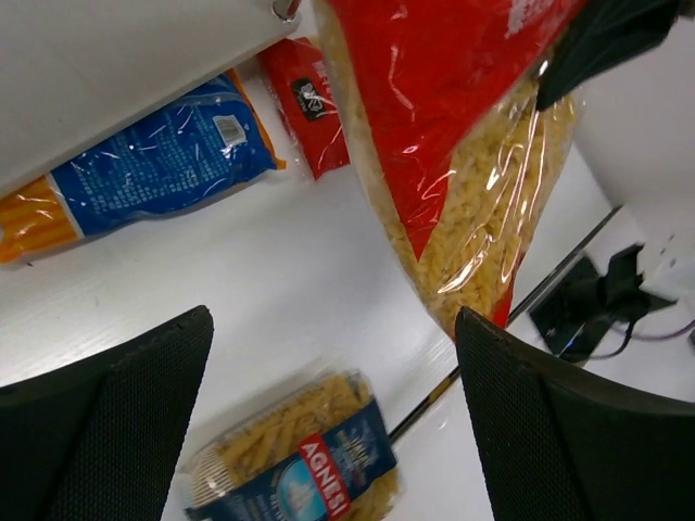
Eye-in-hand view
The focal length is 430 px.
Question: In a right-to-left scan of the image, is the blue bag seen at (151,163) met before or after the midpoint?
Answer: After

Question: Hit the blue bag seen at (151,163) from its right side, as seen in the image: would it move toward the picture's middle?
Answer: No

